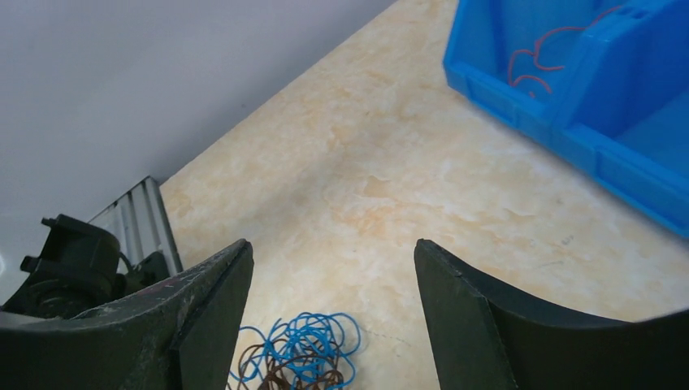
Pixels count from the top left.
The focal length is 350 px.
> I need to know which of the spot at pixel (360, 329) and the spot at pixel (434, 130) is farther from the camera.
The spot at pixel (434, 130) sits farther back.
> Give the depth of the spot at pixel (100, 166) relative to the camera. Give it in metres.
0.581 m or so.
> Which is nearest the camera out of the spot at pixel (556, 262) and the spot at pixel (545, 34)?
The spot at pixel (556, 262) is nearer.
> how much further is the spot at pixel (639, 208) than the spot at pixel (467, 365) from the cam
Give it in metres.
That's about 0.156 m.
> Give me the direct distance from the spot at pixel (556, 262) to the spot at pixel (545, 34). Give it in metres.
About 0.280 m.
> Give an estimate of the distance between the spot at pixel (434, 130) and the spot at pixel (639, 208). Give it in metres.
They're about 0.212 m apart.
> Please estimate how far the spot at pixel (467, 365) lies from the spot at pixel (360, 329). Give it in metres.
Estimated: 0.224 m.
